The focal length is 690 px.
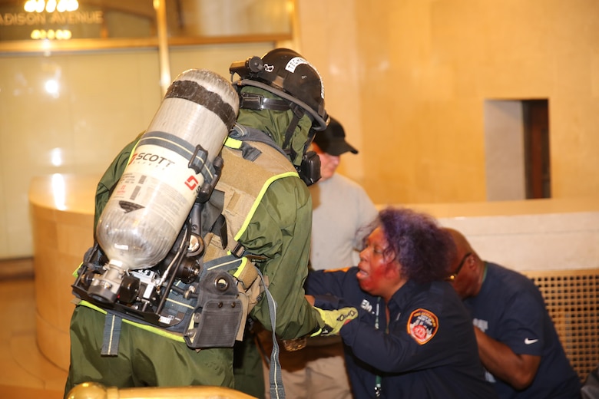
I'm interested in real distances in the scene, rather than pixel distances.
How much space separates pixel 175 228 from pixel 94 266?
335 mm

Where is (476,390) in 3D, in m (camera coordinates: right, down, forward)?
(0.73, 0.79, 2.87)

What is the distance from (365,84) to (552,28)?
3.68m

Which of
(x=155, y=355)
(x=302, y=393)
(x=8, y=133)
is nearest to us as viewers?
(x=155, y=355)

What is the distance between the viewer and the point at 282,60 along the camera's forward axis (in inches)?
97.0

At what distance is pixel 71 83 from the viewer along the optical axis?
842 cm

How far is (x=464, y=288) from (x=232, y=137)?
1551 millimetres

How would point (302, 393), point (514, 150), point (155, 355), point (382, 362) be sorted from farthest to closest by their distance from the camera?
point (514, 150) > point (302, 393) > point (382, 362) > point (155, 355)

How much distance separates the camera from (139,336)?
2.20 meters

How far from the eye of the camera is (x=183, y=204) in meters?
1.91

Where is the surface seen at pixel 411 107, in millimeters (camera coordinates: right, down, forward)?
(1314, -1088, 8133)

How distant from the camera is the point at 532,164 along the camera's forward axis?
265 inches

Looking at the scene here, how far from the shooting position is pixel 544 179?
655cm

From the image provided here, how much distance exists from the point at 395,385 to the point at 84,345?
128 centimetres

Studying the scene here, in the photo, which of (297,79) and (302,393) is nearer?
(297,79)

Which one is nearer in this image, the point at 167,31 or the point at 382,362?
the point at 382,362

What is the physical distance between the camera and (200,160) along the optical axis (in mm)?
1962

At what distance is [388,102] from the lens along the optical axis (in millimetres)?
8641

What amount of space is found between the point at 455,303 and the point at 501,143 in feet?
14.0

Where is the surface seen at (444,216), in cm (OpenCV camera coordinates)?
(82, 10, 393)

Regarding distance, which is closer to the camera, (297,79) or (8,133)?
(297,79)

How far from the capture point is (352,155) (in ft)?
30.9

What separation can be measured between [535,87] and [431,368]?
3850 mm
